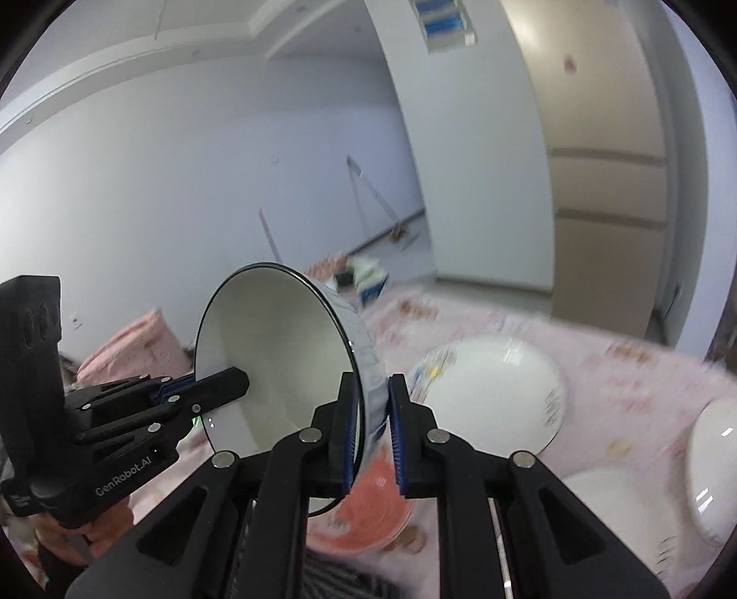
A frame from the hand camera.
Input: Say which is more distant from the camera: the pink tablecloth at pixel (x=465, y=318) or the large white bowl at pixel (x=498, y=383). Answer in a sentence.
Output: The pink tablecloth is the farther one.
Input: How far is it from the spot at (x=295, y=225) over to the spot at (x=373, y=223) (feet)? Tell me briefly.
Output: Just about 3.5ft.
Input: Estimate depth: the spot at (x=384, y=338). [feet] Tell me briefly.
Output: Depth: 1.6ft.
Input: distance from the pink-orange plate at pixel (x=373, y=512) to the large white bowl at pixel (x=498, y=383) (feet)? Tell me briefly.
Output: Looks like 0.7ft.
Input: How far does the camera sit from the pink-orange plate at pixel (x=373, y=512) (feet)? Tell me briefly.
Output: Around 0.7ft.
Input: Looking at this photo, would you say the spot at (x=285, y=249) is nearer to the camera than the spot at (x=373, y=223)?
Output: Yep
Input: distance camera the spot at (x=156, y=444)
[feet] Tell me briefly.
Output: Roughly 0.3ft.
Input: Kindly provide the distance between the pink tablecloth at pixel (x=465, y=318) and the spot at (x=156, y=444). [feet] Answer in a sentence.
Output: I get 1.5ft.
